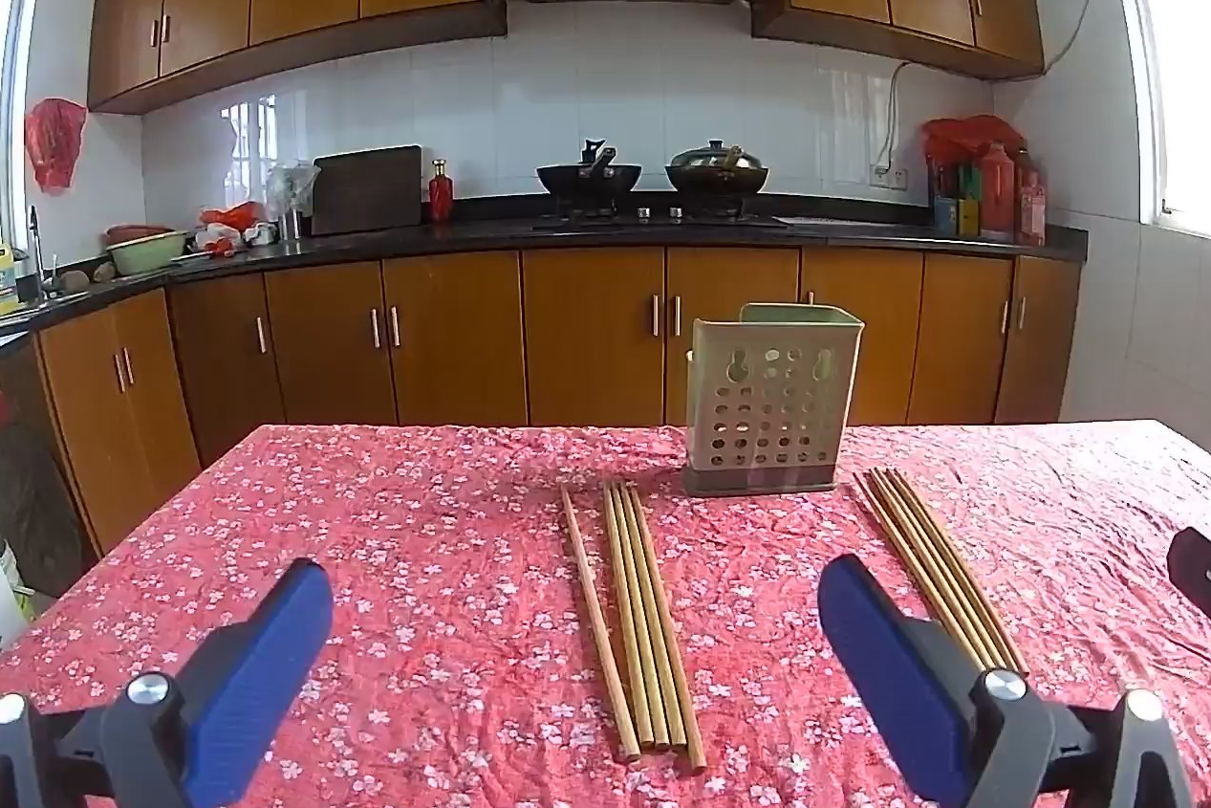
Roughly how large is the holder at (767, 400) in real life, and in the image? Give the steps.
Actual size ≈ 15.5 cm
Edge pixels: (769, 494), (778, 304)
Apparent size = √((778 − 769)² + (494 − 304)²) = 190 px
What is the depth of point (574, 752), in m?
0.232
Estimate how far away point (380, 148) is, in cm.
190.3
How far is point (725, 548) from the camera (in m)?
0.386
